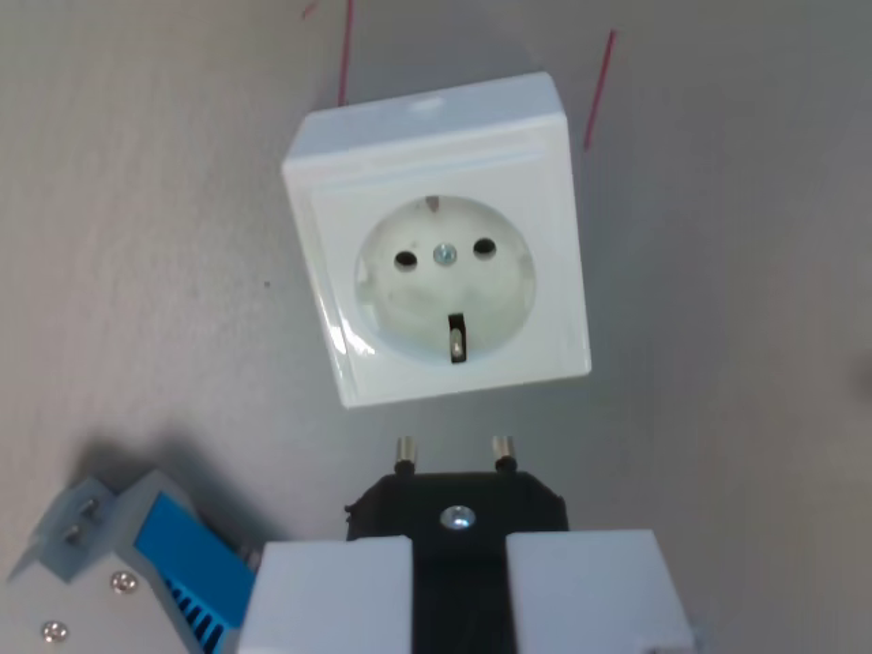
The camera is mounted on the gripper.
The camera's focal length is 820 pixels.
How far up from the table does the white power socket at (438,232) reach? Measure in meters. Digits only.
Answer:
0.052
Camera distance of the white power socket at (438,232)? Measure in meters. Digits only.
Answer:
0.191
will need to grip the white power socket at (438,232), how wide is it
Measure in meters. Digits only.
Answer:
0.058
